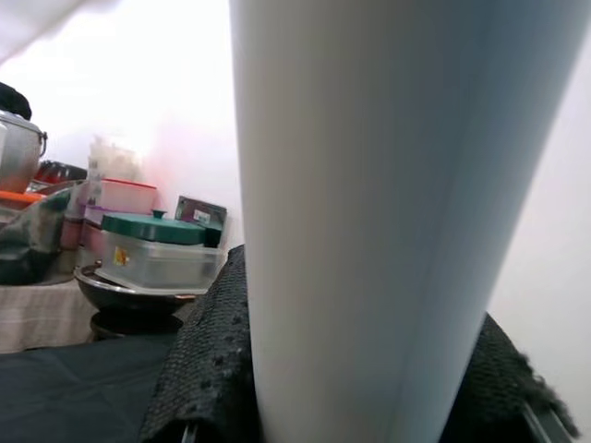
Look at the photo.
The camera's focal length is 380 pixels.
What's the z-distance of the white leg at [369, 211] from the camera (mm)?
~55mm
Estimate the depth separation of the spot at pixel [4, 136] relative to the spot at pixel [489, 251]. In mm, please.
~1057mm
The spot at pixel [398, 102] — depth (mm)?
~49mm
